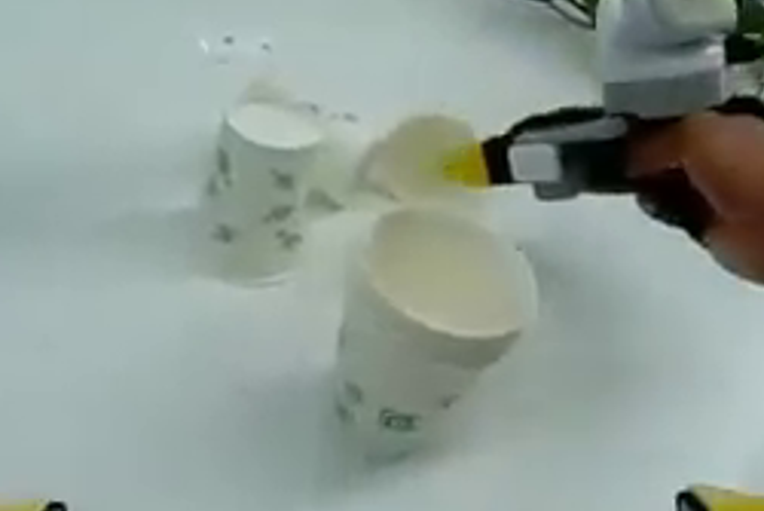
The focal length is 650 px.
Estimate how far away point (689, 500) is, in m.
0.097
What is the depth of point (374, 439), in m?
0.275
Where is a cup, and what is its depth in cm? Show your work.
Pixel: (444, 295)
Opposite edges: (353, 277), (476, 378)
Apparent size = √((476 − 353)² + (378 − 277)²) = 159 px
Actual size ≈ 6.1 cm
Distance from the camera = focal length × actual size / apparent size = 650 × 6.1 / 159 = 24.9 cm
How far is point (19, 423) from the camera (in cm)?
24.5
